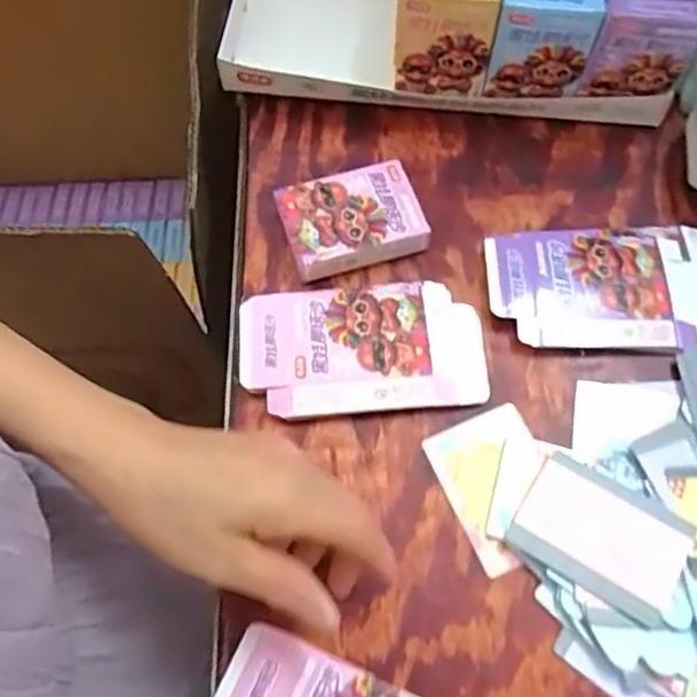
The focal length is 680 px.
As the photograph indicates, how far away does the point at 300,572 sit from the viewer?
1.041ft

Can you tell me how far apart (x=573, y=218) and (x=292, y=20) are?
0.957ft

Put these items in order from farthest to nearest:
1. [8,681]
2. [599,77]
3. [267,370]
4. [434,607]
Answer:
[599,77], [267,370], [434,607], [8,681]

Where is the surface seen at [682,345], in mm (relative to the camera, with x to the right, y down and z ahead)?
(215, -2, 430)

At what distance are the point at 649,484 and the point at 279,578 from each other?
22.0 centimetres

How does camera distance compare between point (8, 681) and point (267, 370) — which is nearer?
point (8, 681)

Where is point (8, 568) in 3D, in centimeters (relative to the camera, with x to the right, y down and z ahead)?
(-12.0, 7.8, 24.7)

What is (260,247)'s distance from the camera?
47.5 centimetres

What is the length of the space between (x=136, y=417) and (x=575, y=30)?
14.48 inches

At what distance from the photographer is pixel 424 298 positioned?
1.469ft

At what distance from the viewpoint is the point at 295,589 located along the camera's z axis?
0.315 metres

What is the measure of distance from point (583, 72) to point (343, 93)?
17.3 cm

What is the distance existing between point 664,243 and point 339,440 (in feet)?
0.857

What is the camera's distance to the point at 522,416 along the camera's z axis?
1.387 ft

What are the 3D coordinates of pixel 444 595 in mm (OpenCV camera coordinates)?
(53, 136, 373)

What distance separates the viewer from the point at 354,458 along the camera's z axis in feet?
1.355

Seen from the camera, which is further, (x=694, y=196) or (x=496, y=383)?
(x=694, y=196)

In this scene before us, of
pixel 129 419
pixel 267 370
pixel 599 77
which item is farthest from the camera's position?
pixel 599 77

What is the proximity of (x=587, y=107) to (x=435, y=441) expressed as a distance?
0.278m

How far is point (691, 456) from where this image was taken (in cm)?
39.4

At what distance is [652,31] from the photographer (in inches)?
17.27

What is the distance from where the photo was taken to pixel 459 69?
48.9cm
